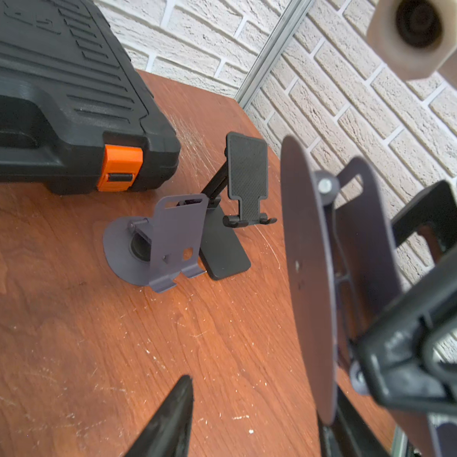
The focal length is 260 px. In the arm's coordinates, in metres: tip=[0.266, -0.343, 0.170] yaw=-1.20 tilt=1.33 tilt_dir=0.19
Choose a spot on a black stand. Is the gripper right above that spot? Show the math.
Black stand: pixel (241, 175)
Where the gripper would land: (257, 381)
Error right in the image ≈ 0.015 m, ignoring height (the point only appears left of the landing spot because of the viewpoint)
Error up in the image ≈ 0.217 m
Image right, in the arm's axes = (cos(yaw), sin(yaw)) = (cos(-1.20), sin(-1.20)) = (0.362, -0.932)
Image up, in the arm's axes = (-sin(yaw), cos(yaw)) = (0.932, 0.362)
Move = error right · image right + error up · image up = 0.015 · (0.362, -0.932) + 0.217 · (0.932, 0.362) = (0.208, 0.065) m
Target = tip + move = (0.266, -0.343) + (0.208, 0.065) = (0.474, -0.278) m
Length of the move = √(0.208² + 0.065²) = 0.218 m
Lined up (within 0.02 m)? 0.218 ≥ 0.02, so no
